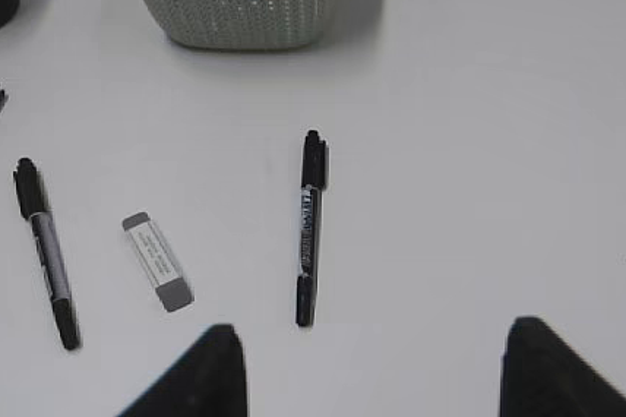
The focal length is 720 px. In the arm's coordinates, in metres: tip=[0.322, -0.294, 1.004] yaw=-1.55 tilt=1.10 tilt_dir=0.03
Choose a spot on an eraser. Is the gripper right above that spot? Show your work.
Eraser: at (155, 262)
Going straight down, the gripper lands: below the image
Offset right in the image ~ -0.118 m
Offset up in the image ~ 0.173 m
Image right, in the arm's axes = (cos(yaw), sin(yaw)) = (cos(-1.55), sin(-1.55)) = (0.021, -1.000)
Image up, in the arm's axes = (-sin(yaw), cos(yaw)) = (1.000, 0.021)
Move = offset right * image right + offset up * image up = -0.118 * (0.021, -1.000) + 0.173 * (1.000, 0.021) = (0.171, 0.122) m
Target = tip + move = (0.322, -0.294) + (0.171, 0.122) = (0.493, -0.172) m
Distance to move = sqrt(0.171**2 + 0.122**2) = 0.210 m
Lined up (within 0.02 m)? 0.210 >= 0.02, so no
